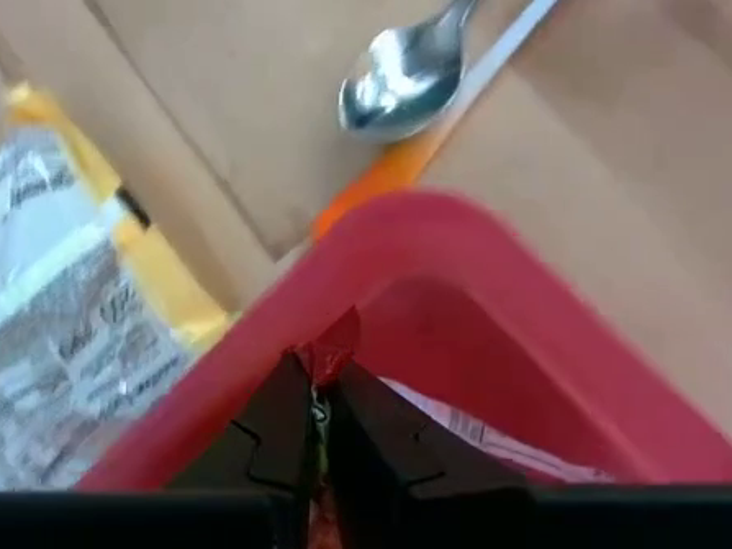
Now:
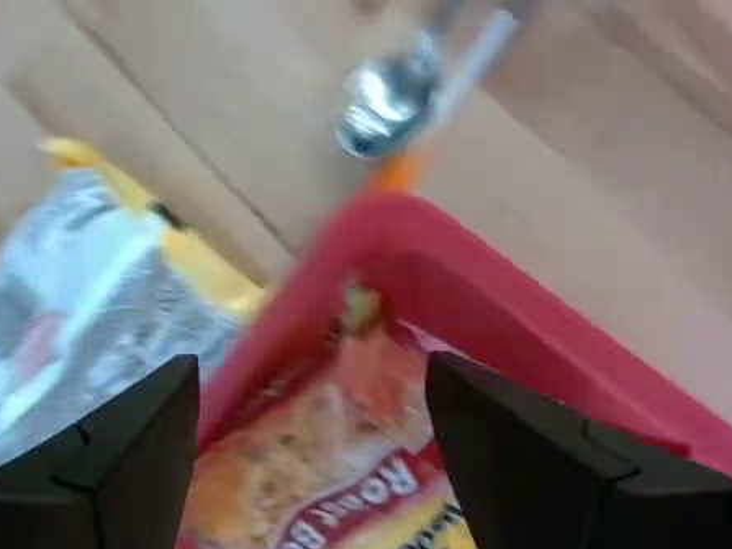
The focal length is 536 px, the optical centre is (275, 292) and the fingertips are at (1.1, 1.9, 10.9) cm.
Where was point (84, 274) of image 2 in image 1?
[16, 256]
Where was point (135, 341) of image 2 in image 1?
[61, 350]
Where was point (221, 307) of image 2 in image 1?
[175, 328]
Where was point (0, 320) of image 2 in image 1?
out of view
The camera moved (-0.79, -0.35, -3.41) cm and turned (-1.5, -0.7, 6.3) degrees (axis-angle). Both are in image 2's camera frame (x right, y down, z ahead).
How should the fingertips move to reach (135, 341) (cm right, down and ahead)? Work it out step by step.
In image 1: (61, 350)
Lens distortion: small
Corrected for the turn = (61, 350) rotated by (1.5, 0.7, -6.3) degrees = (76, 358)
Parallax in x = 76 - 135 = -59 px
Pixels from centre = 76 - 275 = -199 px
Depth = (focal length × move right - pixels from centre × move ahead) / parallax = (536 × (-0.79) - (-199) × (-3.41)) / (-59) = (-423.44 - 678.59) / (-59) = -1102.03 / (-59) = 18.7 cm
Right of the camera = (x - centre x) × depth / focal length = (135 - 275) × 18.7 / 536 = -4.9 cm
Down from the camera = (y - centre y) × depth / focal length = (341 - 292) × 18.7 / 536 = 1.7 cm
Offset = (right, down, depth) - fingertips = (-4.9, 1.7, 18.7) - (1.1, 1.9, 10.9) = (-6.0, -0.2, 7.8) cm
Is that point where the fingertips would close? no
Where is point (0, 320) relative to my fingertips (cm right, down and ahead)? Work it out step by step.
In image 1: out of view, so can't triangulate
Depth ≈ 19.8 cm
Right of the camera = (x - centre x) × depth / focal length = (0 - 275) × 19.8 / 536 = -10.2 cm
Down from the camera = (y - centre y) × depth / focal length = (320 - 292) × 19.8 / 536 = 1.0 cm
Offset = (right, down, depth) - fingertips = (-10.2, 1.0, 19.8) - (1.1, 1.9, 10.9) = (-11.3, -0.9, 8.9) cm
Is that point where the fingertips would close? no
